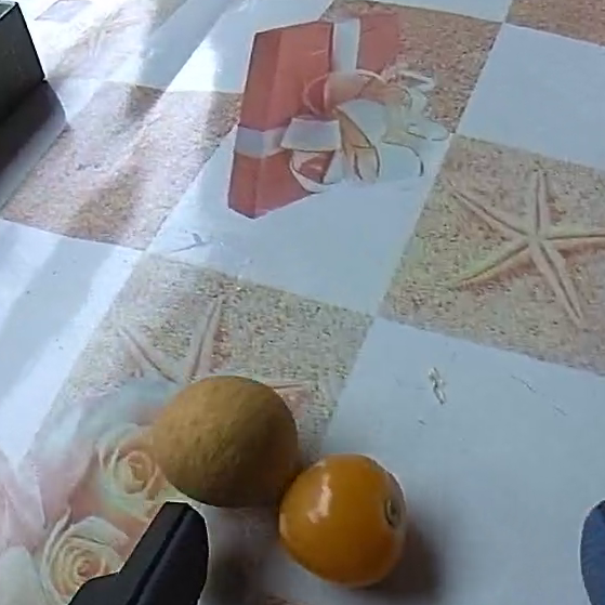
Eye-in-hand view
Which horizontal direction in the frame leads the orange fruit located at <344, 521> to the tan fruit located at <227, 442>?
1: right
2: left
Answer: 2
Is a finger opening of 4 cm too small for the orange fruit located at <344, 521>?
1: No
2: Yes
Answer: 1
